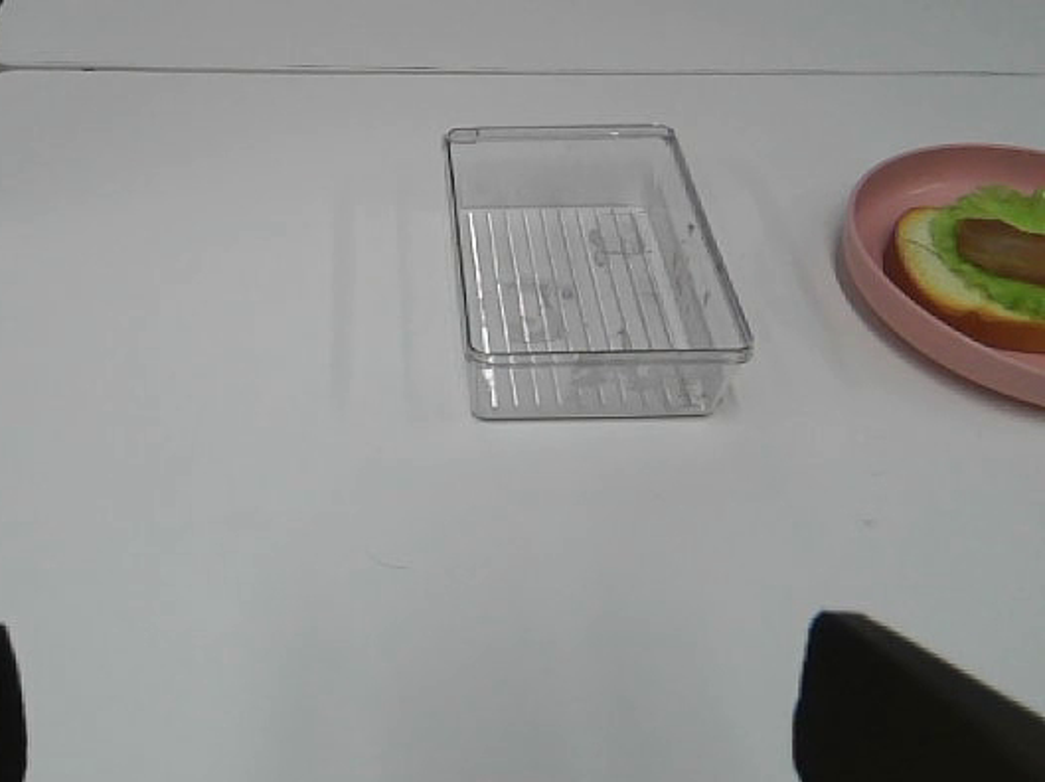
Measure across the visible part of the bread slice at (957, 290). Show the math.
Actual span: about 9.1 cm
Edge pixels: (897, 227), (1014, 350)
Span in pixels = sqrt((1014 - 897)^2 + (350 - 227)^2) = 170 px
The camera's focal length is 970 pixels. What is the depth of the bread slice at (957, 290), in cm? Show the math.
Depth = focal length * actual span / span in pixels = 970 * 9.1 / 170 = 51.9 cm
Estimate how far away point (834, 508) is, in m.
0.446
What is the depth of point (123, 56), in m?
0.699
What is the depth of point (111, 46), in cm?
70.8
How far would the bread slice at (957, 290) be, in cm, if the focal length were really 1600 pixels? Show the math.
Depth = focal length * actual span / span in pixels = 1600 * 9.1 / 170 = 85.6 cm
